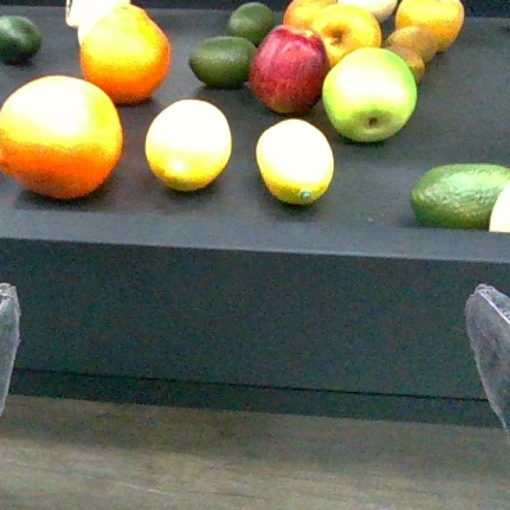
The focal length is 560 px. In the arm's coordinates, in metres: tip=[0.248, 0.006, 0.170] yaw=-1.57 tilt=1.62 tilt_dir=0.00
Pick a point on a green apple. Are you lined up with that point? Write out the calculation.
Green apple: at (367, 92)
Going straight down, the gripper lands: below the picture
Error right in the picture ~ 0.145 m
Error up in the picture ~ 0.398 m
Picture right, in the arm's axes = (cos(yaw), sin(yaw)) = (cos(-1.57), sin(-1.57)) = (0.001, -1.000)
Picture up, in the arm's axes = (-sin(yaw), cos(yaw)) = (1.000, 0.001)
Move = error right * picture right + error up * picture up = 0.145 * (0.001, -1.000) + 0.398 * (1.000, 0.001) = (0.398, -0.145) m
Target = tip + move = (0.248, 0.006) + (0.398, -0.145) = (0.646, -0.139) m
Distance to move = sqrt(0.398**2 + (-0.145)**2) = 0.424 m
Lined up (within 0.02 m)? 0.424 >= 0.02, so no
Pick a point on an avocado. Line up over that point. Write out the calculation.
Avocado: at (462, 195)
Going straight down, the gripper lands: below the picture
Error right in the picture ~ 0.170 m
Error up in the picture ~ 0.248 m
Picture right, in the arm's axes = (cos(yaw), sin(yaw)) = (cos(-1.57), sin(-1.57)) = (0.001, -1.000)
Picture up, in the arm's axes = (-sin(yaw), cos(yaw)) = (1.000, 0.001)
Move = error right * picture right + error up * picture up = 0.170 * (0.001, -1.000) + 0.248 * (1.000, 0.001) = (0.248, -0.170) m
Target = tip + move = (0.248, 0.006) + (0.248, -0.170) = (0.496, -0.164) m
Distance to move = sqrt(0.248**2 + (-0.170)**2) = 0.301 m
Lined up already (within 0.02 m)? 0.301 >= 0.02, so no
